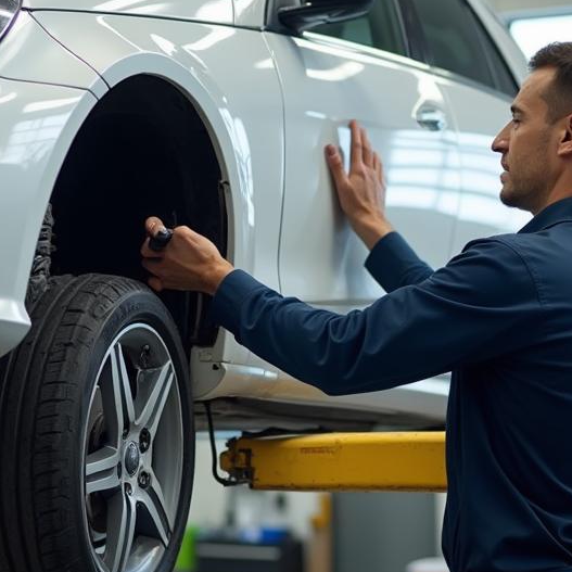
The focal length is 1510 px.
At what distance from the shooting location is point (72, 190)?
278 cm

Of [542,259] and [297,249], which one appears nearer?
[542,259]

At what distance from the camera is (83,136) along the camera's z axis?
8.93ft

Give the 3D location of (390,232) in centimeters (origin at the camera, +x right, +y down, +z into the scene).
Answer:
(20, -10, 295)

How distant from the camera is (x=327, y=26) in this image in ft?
10.5

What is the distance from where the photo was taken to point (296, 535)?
32.2 ft

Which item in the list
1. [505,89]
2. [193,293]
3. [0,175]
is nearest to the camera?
[0,175]

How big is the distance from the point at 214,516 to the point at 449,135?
698 centimetres

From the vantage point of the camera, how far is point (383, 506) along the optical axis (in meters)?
9.66

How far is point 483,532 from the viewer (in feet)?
7.05

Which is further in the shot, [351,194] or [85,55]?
[351,194]

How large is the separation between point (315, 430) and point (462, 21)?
1.25m

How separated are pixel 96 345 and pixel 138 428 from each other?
9.0 inches

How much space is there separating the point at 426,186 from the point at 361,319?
1.26 m

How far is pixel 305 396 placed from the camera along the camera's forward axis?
2.95 meters

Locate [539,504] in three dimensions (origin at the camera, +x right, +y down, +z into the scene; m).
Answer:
(0.36, 0.31, 2.17)

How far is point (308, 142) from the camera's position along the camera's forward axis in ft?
9.62

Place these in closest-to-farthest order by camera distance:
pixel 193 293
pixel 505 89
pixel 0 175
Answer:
pixel 0 175, pixel 193 293, pixel 505 89

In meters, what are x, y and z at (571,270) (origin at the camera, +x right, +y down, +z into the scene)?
(0.41, -0.02, 2.19)

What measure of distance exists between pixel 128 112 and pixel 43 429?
2.15ft

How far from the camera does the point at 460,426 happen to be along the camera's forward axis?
2.26 metres

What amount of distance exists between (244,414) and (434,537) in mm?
6576
